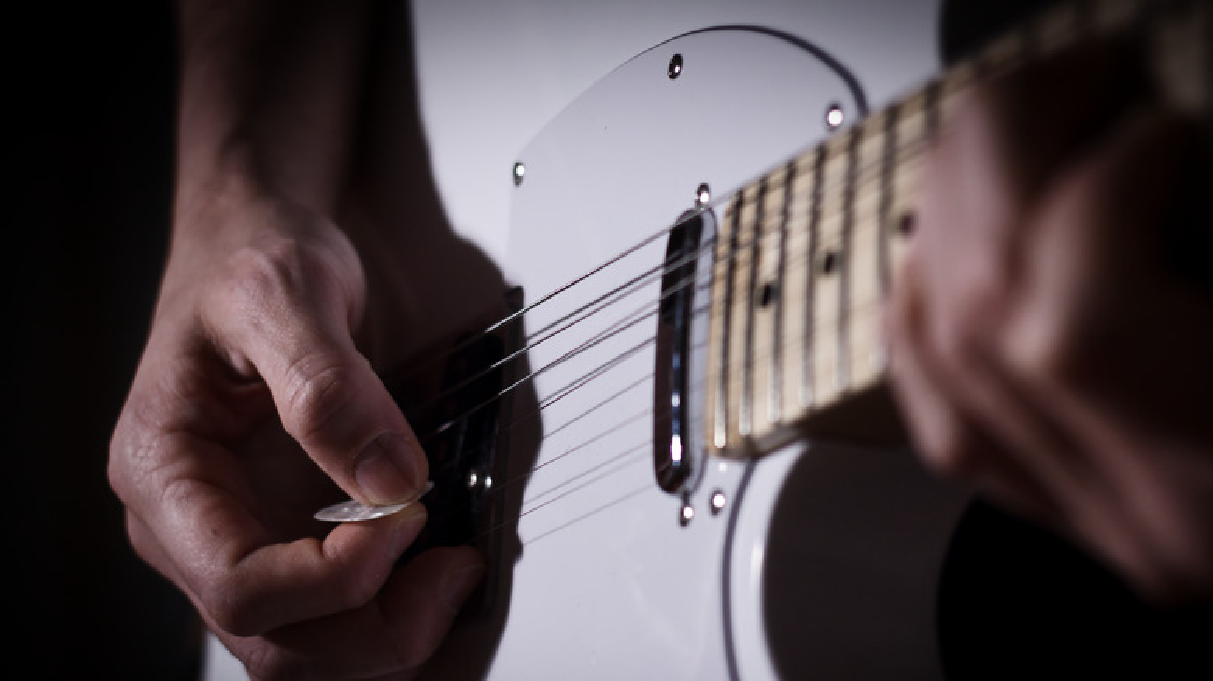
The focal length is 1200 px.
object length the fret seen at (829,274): 5 centimetres
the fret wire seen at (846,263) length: 5 centimetres
